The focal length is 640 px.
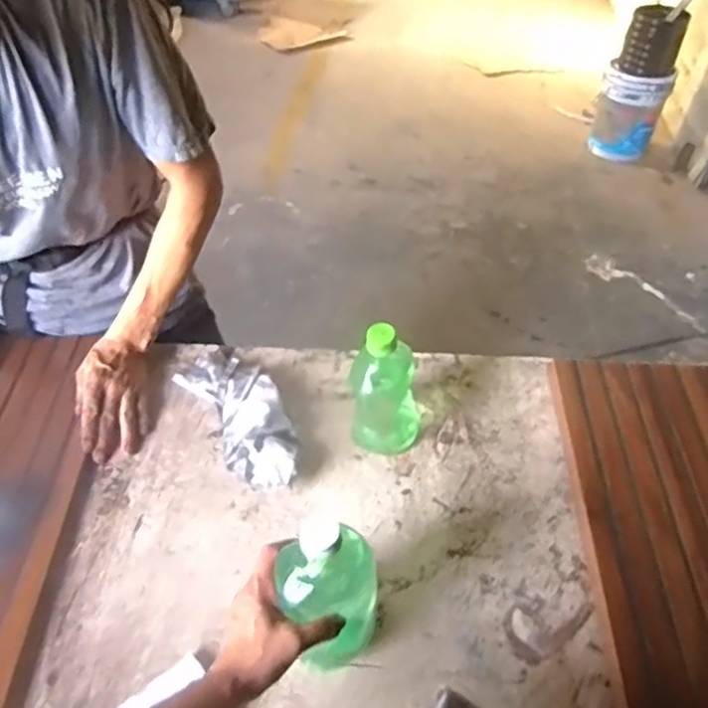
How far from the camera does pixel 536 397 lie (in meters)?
0.858

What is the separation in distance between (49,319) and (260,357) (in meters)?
0.297

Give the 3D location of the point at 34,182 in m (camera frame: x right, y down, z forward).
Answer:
(-0.361, -0.194, 0.722)

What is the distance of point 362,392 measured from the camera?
711 millimetres

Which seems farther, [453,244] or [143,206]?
[453,244]

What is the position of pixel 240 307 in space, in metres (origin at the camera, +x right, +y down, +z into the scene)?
(-0.382, -0.155, 2.143)

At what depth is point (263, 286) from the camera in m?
2.149

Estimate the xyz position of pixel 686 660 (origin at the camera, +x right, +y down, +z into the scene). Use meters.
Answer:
(0.295, 0.272, 0.567)

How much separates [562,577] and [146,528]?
1.515 feet

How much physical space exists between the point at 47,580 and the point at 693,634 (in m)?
0.641

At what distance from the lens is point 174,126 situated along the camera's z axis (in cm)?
72.9

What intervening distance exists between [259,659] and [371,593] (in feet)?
0.357

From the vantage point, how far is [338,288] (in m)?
2.510

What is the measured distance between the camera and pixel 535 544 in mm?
711

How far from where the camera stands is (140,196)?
2.879 ft

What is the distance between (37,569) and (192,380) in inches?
11.51

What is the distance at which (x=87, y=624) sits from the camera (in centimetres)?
65.0

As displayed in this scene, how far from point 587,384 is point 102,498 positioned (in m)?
0.607

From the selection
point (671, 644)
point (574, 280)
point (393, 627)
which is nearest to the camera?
point (671, 644)

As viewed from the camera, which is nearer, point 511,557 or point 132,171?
point 511,557

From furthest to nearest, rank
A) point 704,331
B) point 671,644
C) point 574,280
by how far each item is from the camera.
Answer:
point 574,280 > point 704,331 > point 671,644

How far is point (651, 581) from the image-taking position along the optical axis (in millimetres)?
631

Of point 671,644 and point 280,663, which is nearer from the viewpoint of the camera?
point 280,663
